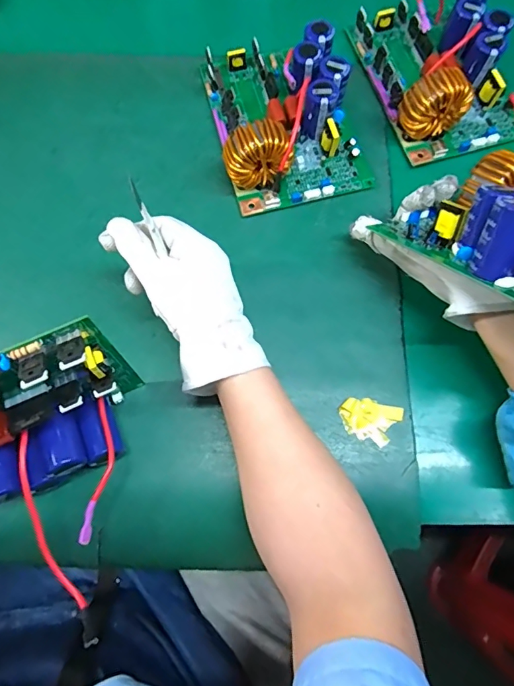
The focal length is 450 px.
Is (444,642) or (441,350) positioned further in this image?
(444,642)

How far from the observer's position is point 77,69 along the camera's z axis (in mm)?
494

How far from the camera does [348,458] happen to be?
0.383 meters

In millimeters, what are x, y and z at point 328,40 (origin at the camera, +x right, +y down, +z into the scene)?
(71, -301, 434)

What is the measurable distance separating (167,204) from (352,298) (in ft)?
0.687

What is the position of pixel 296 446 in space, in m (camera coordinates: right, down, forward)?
(0.028, 0.072, 0.319)

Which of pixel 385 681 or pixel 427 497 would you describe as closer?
pixel 385 681

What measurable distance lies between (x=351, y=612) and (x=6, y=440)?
26.3 cm

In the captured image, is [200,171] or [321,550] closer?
[321,550]

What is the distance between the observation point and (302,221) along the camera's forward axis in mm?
442

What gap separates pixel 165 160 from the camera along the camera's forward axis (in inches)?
18.32

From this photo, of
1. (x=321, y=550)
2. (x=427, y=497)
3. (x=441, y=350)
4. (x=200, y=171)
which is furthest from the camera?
(x=200, y=171)

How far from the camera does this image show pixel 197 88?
0.485 metres

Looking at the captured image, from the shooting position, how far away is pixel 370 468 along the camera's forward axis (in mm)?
382

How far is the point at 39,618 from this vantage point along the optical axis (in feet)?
1.467

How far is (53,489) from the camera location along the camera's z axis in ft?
1.188

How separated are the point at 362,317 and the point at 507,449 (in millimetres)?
155

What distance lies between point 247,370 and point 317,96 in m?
0.278

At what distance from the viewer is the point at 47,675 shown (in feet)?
1.218

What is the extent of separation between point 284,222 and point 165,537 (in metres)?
0.305

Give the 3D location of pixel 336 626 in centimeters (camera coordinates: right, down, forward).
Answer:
(5.4, 19.1, 31.5)

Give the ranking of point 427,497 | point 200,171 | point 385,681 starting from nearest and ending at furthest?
point 385,681 → point 427,497 → point 200,171

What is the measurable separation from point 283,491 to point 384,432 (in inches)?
4.58
